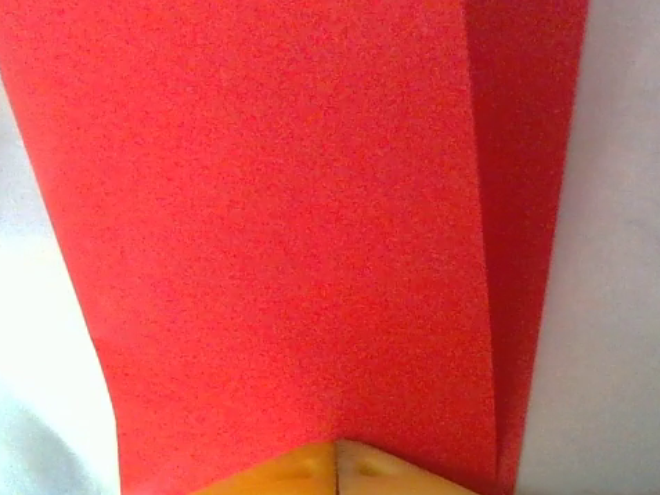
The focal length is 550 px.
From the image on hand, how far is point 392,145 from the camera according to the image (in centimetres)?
7.5

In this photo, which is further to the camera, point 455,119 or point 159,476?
point 159,476

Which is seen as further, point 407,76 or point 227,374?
point 227,374

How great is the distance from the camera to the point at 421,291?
7.7cm

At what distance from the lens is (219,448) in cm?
11.2

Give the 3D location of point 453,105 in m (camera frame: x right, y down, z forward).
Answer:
(0.015, -0.018, 0.069)

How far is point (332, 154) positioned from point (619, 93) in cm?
3.8

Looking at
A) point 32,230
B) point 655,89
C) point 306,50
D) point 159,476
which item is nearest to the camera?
point 655,89

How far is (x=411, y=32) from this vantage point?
0.070 m

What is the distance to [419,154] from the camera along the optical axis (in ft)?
0.240

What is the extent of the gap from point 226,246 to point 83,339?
73 mm

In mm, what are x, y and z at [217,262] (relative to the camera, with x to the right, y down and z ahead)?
(-20, 3, 99)

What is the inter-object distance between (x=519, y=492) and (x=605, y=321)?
28mm

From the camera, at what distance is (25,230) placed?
0.160 meters

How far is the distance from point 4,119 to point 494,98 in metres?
0.149

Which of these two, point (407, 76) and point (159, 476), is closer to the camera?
point (407, 76)

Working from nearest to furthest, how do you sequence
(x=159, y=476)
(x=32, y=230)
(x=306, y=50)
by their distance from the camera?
(x=306, y=50) < (x=159, y=476) < (x=32, y=230)

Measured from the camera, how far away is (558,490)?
0.230 ft

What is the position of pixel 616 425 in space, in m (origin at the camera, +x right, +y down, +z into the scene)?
(0.035, 0.022, 0.065)

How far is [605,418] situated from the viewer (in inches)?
2.58

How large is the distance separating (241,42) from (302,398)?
0.060 m

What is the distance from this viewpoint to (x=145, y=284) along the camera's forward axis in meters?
0.113

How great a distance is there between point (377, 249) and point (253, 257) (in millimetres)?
24
